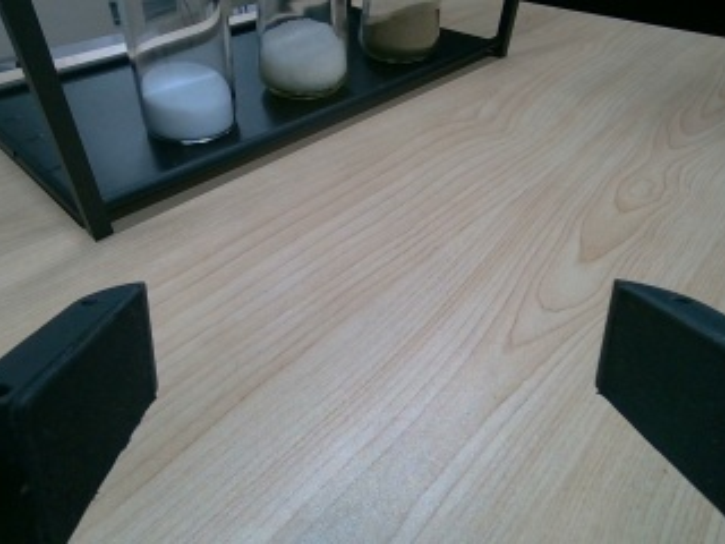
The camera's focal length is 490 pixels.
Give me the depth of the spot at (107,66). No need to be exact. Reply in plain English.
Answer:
By my estimate, the spot at (107,66) is 39 cm from the camera.
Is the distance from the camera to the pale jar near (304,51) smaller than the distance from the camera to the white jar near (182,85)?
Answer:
Nope
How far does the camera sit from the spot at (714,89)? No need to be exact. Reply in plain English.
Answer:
The spot at (714,89) is at a depth of 42 cm.
